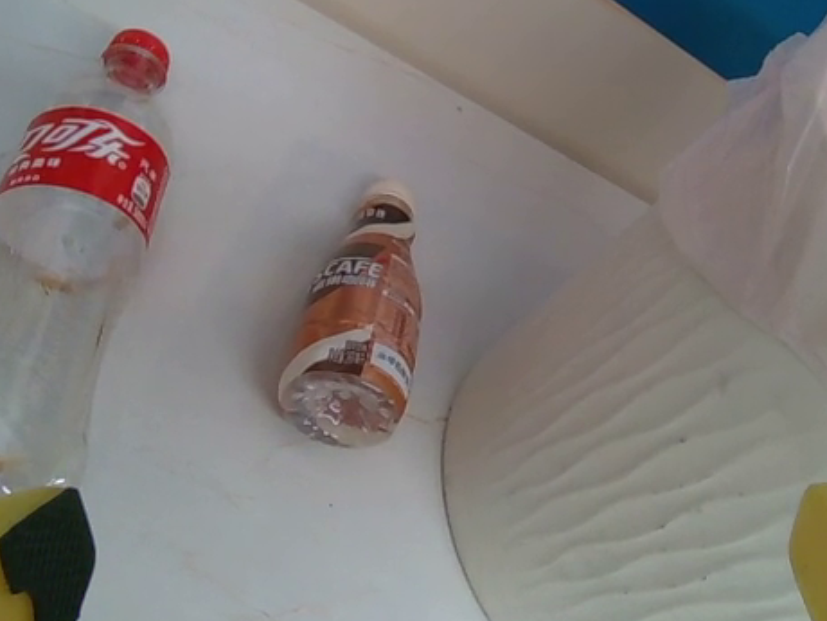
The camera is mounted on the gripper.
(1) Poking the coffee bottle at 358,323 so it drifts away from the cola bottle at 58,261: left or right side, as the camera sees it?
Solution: Left.
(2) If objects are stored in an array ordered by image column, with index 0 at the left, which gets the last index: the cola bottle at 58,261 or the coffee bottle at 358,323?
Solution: The coffee bottle.
